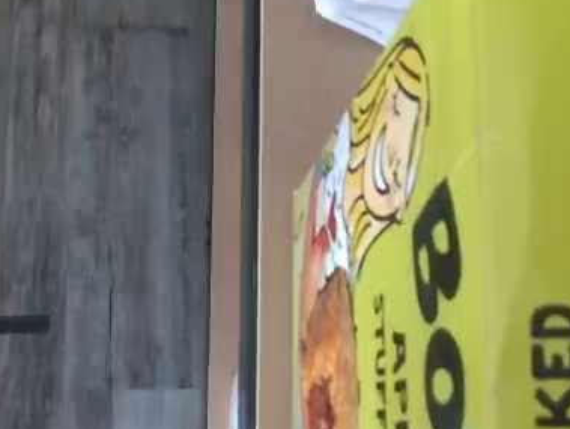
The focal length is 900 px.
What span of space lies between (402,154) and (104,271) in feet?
2.855

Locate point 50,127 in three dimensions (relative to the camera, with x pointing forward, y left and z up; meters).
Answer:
(1.048, 0.267, 0.099)

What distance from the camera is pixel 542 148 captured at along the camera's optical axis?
0.132 m

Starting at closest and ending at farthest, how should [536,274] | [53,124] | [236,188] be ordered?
[536,274] → [236,188] → [53,124]

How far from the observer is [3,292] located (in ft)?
3.244

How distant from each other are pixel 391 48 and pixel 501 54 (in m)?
0.050

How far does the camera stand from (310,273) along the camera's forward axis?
0.241 meters

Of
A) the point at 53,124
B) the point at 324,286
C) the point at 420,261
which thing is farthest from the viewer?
the point at 53,124

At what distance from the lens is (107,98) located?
3.496 feet

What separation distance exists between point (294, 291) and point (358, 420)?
83mm

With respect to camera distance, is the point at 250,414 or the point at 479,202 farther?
the point at 250,414

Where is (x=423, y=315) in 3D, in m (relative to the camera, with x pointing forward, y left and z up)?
(0.152, -0.023, -0.017)

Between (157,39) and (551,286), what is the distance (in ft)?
3.309

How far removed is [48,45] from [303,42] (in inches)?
32.80

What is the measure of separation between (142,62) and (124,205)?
6.90 inches

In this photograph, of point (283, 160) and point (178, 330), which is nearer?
point (283, 160)

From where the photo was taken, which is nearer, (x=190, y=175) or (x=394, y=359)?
(x=394, y=359)

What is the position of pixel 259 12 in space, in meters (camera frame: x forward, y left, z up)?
(0.312, 0.009, 0.067)

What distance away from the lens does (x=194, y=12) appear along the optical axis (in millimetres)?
1108

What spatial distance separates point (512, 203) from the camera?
13.0cm

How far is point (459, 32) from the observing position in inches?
5.62

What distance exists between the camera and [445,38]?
0.149 meters

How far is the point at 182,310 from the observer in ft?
3.299
